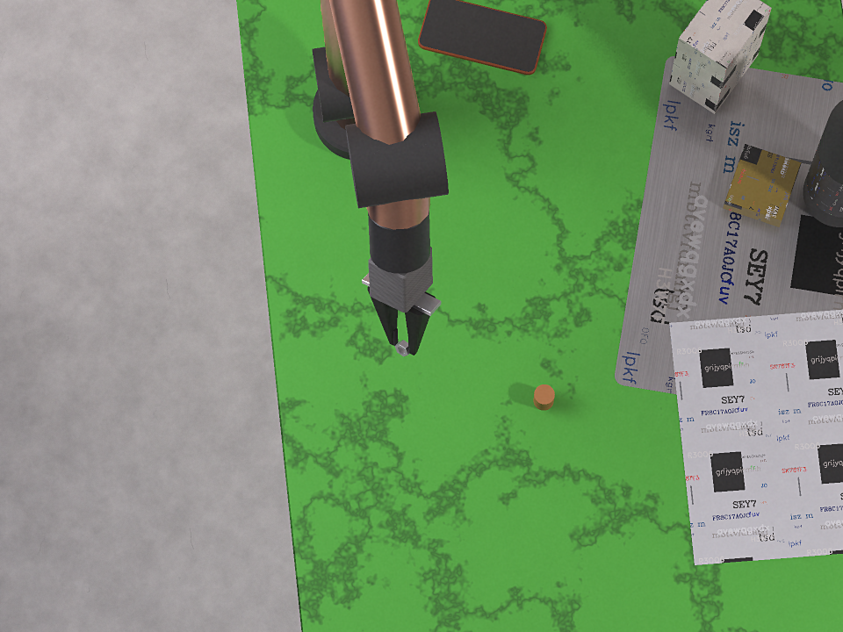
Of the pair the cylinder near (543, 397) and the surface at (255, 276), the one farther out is the surface at (255, 276).
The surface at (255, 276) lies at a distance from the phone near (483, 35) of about ninety-two centimetres.
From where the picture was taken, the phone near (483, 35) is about three hundred fifty-eight centimetres away.
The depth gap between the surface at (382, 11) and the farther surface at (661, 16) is sixty-five centimetres.
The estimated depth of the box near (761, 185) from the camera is three hundred fifty centimetres.
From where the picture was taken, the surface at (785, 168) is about three hundred fifty-one centimetres away.
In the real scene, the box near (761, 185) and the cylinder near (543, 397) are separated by thirty-eight centimetres, point to point.
